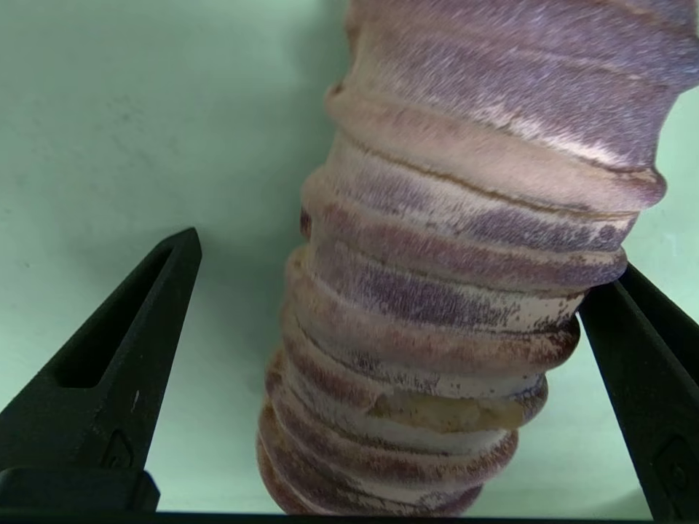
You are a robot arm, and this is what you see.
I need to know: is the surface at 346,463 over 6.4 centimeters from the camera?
Yes
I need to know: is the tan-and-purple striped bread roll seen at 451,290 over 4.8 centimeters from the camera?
Yes
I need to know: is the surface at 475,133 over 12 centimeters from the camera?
No
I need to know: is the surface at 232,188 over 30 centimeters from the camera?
No
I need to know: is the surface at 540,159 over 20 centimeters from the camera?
No
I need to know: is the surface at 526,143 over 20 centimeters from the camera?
No
